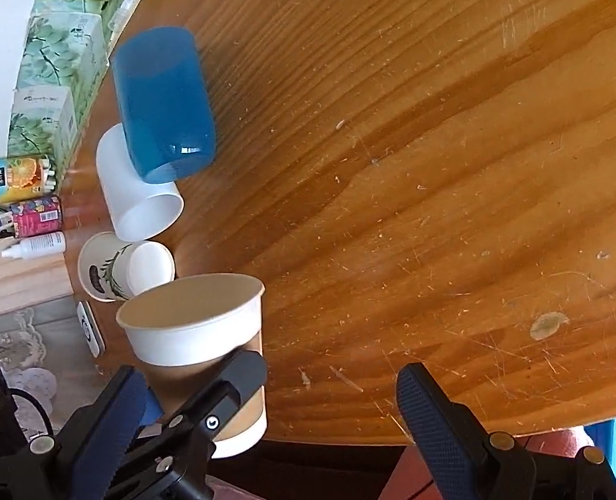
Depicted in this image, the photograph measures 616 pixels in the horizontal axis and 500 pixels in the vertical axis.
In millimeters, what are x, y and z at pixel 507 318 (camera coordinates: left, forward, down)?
(-91, 142, 29)

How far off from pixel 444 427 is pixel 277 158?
17.3 cm

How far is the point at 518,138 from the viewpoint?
0.417 ft

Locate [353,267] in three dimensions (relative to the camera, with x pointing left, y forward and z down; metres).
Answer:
(-0.025, 0.191, 0.009)

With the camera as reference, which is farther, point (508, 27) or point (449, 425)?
point (508, 27)

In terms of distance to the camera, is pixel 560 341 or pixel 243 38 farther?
pixel 243 38

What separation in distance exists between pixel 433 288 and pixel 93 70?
48.1cm

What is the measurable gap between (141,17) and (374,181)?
12.14 inches

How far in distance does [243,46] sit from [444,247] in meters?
0.179

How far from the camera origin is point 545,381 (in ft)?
0.431

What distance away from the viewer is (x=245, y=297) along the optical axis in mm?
152

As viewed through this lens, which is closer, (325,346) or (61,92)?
(325,346)

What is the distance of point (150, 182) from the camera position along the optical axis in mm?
236

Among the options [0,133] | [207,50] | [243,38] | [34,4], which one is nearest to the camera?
[243,38]

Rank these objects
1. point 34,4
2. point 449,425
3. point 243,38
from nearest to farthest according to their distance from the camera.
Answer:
point 449,425 → point 243,38 → point 34,4

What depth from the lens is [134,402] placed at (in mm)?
93

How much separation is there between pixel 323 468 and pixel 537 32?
1230mm

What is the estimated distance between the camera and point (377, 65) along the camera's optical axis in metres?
0.160

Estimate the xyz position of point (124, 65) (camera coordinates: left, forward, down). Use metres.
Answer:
(0.124, 0.203, -0.132)

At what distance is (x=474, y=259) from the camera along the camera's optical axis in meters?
0.149

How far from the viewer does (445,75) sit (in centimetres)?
14.1

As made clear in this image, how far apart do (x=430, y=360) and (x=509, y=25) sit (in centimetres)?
16.5

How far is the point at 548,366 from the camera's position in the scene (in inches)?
5.14
